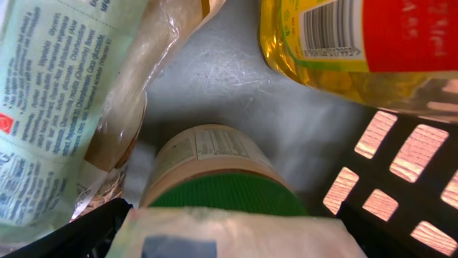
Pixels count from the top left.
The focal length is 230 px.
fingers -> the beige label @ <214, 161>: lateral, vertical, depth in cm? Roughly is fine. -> In the tool frame, the beige label @ <214, 161> is offset from the fingertips by 0 centimeters left, 2 centimeters up and 0 centimeters forward.
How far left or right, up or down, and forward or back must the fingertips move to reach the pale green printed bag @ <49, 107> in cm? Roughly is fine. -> Seen from the gripper's frame, the fingertips reach the pale green printed bag @ <49, 107> by moving 5 centimeters left, 5 centimeters up and 1 centimeter back.
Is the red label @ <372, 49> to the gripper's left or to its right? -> The lateral correction needed for the red label @ <372, 49> is to the right.
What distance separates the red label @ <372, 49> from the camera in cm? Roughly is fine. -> The red label @ <372, 49> sits 6 centimeters from the camera.
